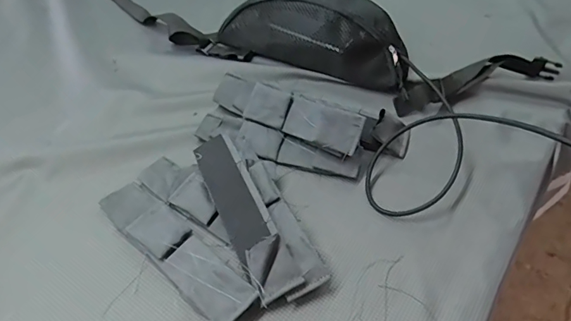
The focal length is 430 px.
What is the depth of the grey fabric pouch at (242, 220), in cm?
44.2
